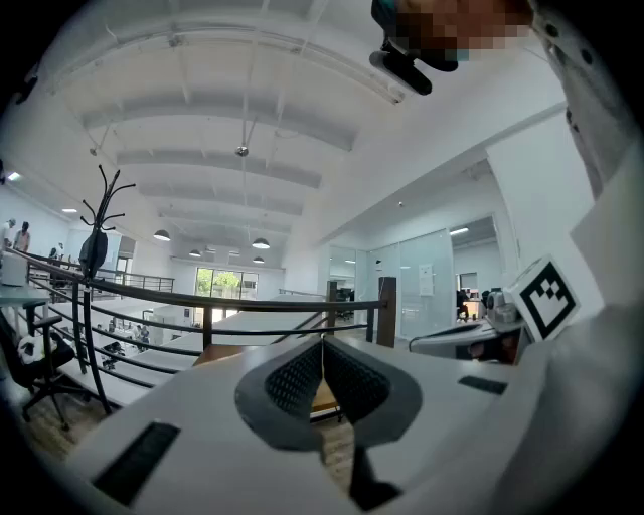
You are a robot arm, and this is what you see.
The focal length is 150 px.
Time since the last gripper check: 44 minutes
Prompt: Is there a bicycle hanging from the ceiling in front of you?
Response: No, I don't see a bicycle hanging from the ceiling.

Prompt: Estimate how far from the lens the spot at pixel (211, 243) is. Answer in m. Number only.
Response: 6.02

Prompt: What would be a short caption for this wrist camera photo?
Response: Gripper view of a bright, open office

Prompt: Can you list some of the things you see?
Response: I see a railing, a coat stand, an office chair, hanging lamps, a window, glass partitions and a black-and-white square marker.

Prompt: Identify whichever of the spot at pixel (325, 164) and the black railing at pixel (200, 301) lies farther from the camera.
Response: spot at pixel (325, 164)

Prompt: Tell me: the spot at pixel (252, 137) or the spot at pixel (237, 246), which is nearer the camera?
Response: spot at pixel (252, 137)

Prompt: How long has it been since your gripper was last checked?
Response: 44 minutes

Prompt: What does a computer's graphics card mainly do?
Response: It processes and renders the images that are shown on the display.

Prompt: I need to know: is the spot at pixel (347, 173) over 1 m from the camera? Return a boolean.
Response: True

